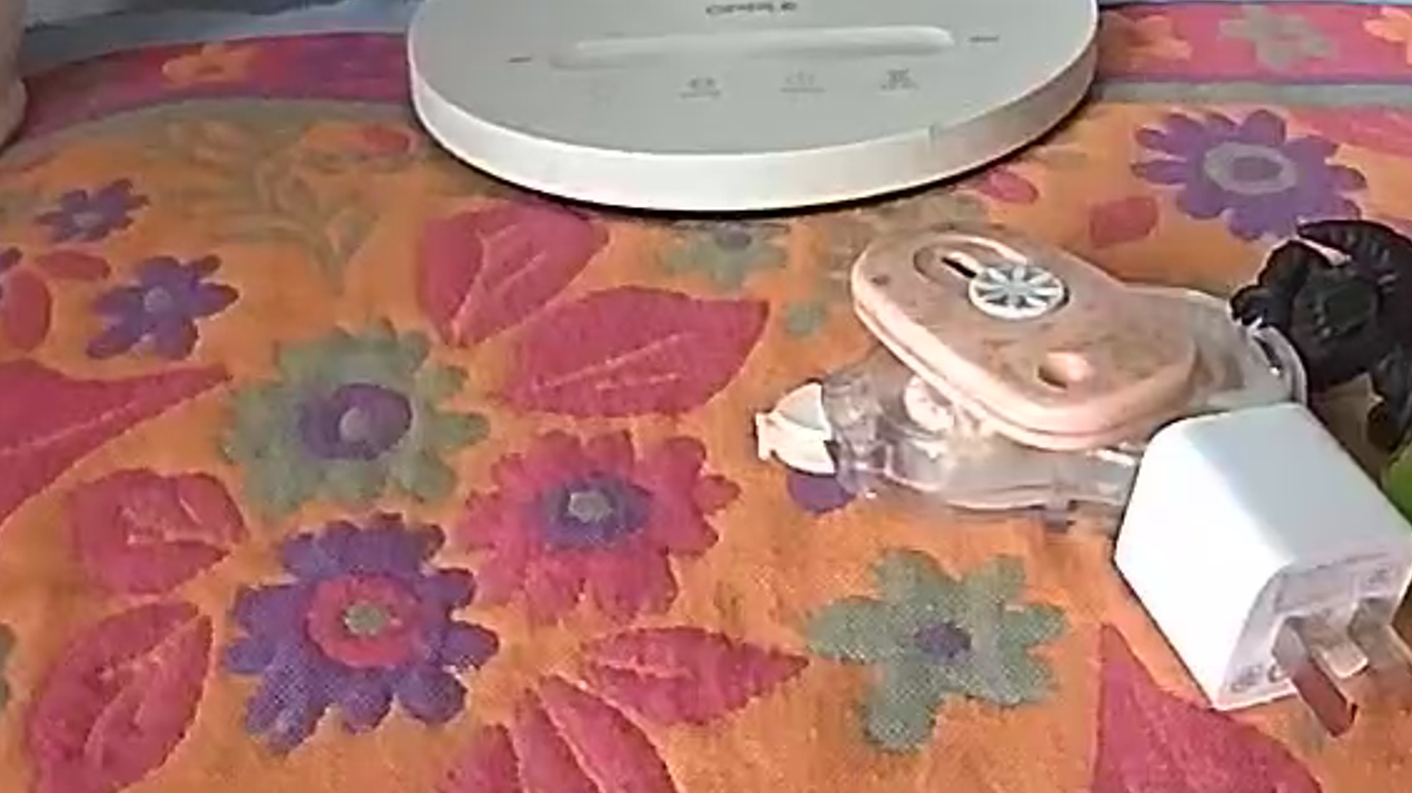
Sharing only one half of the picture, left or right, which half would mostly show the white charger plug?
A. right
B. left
A.
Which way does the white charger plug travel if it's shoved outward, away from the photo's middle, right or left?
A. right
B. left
A.
